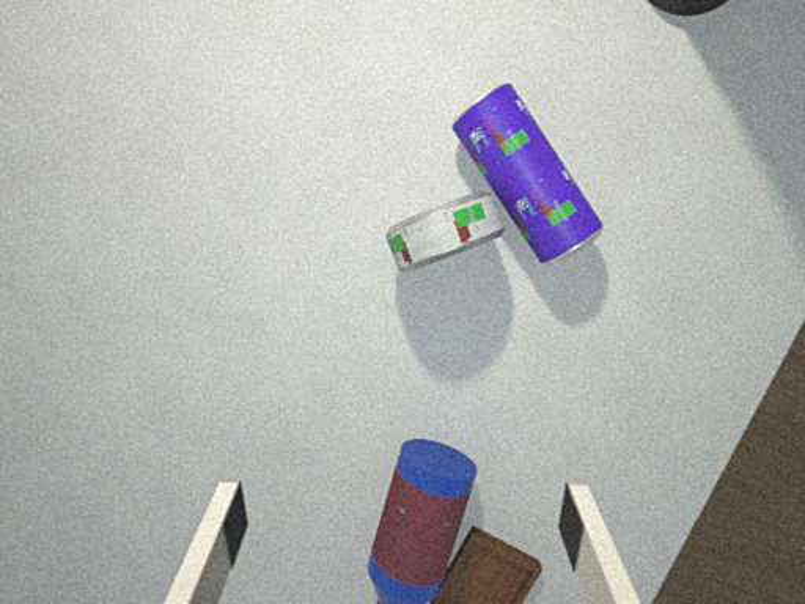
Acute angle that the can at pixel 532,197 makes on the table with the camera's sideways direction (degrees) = 56 degrees
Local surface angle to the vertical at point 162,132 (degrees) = 90 degrees
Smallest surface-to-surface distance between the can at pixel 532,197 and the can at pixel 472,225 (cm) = 0.6 centimeters
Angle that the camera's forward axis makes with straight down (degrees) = 9 degrees
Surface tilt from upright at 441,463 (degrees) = 0 degrees
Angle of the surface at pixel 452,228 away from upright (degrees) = 82 degrees
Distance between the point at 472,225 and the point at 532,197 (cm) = 5.6 centimeters
